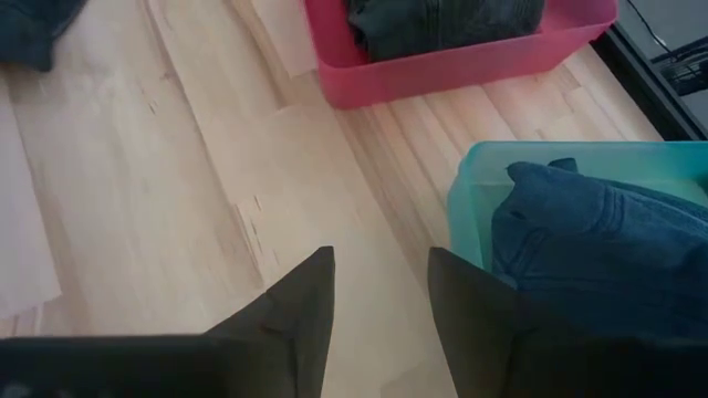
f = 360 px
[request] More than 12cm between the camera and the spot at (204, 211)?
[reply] Yes
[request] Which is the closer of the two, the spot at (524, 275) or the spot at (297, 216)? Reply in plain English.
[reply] Pretty sure it's the spot at (524, 275).
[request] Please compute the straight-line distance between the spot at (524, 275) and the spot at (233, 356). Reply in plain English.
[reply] I'd say 25cm.
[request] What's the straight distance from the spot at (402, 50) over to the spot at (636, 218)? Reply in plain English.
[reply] Estimated: 19cm.
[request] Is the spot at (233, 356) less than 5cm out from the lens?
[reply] Yes
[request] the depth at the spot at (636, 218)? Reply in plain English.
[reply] The camera is 20cm from the spot at (636, 218).
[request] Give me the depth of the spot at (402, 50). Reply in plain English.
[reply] I'd say 28cm.
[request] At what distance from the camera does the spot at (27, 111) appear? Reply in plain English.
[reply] Its depth is about 31cm.
